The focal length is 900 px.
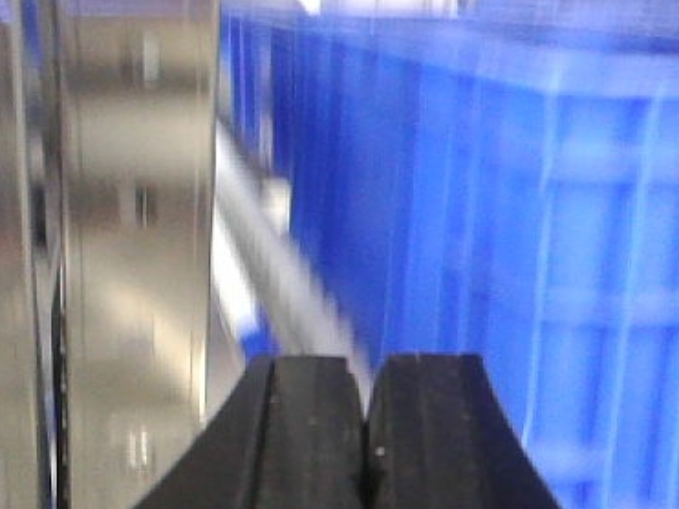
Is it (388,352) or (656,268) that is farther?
(388,352)

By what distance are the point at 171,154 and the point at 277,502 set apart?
0.709 feet

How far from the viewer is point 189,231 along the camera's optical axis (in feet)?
0.982

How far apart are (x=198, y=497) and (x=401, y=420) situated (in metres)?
0.023

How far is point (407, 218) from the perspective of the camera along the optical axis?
42.0 centimetres

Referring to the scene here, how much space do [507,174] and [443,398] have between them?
0.229 metres

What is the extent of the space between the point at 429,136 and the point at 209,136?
0.412 feet

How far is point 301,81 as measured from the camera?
609mm

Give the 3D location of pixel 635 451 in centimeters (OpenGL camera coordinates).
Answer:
(10.5, -6.9, -33.3)

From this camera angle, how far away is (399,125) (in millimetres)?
424

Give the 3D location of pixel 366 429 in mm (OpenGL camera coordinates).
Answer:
(3, -18, -96)

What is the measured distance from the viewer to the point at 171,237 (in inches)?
11.76

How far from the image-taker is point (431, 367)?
10.4 centimetres

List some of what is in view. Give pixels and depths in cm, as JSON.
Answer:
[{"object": "perforated steel rack post", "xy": [130, 125], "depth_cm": 28.2}, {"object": "large blue bin", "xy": [646, 290], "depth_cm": 31.1}]

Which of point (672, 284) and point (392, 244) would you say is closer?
point (672, 284)

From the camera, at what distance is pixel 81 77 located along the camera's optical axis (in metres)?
0.272

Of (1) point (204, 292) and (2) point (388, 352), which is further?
(2) point (388, 352)

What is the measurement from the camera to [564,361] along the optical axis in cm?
31.9
